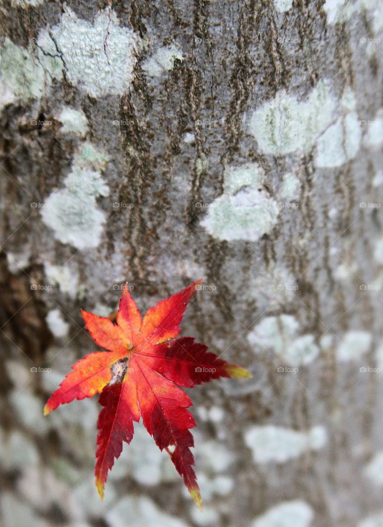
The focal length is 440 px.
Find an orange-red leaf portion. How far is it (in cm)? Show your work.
Pixel: (144, 381)
Edges: (101, 497), (152, 307)
Size in pixels = sqrt((152 - 101)**2 + (497 - 307)**2) = 197 px
True size ~ 5.2 cm
Distance = focal length * true size / size in pixels = 440 * 5.2 / 197 = 11.6 cm
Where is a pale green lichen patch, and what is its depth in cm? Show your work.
Pixel: (79, 201)
Edges: (70, 243), (89, 143)
Size in pixels = sqrt((89 - 70)**2 + (243 - 143)**2) = 102 px
True size ~ 2.9 cm
Distance = focal length * true size / size in pixels = 440 * 2.9 / 102 = 12.5 cm
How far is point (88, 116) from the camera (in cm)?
11.7
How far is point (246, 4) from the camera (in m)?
0.108
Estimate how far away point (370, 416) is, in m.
0.157
